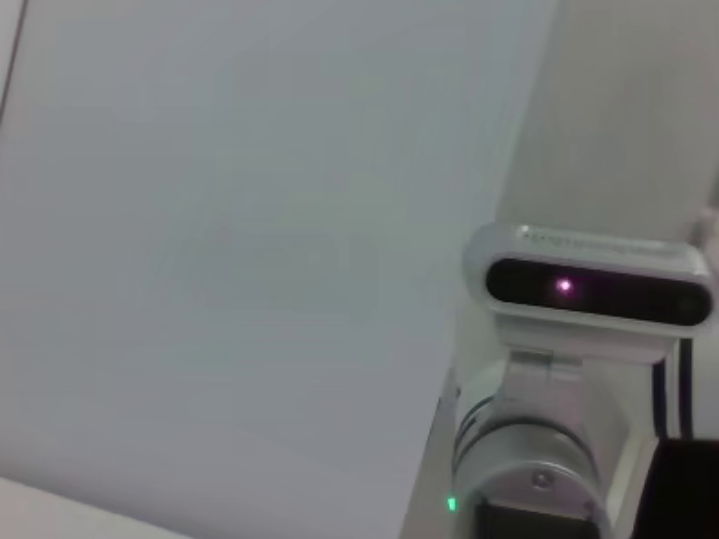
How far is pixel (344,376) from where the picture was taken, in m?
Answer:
about 0.866 m
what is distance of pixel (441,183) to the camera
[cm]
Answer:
about 85.3 cm
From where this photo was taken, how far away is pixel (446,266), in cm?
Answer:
about 85.9 cm
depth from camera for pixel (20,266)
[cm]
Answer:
about 88.9 cm
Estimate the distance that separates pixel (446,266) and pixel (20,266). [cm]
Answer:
about 34.1 cm
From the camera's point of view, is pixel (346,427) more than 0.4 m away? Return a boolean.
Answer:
true
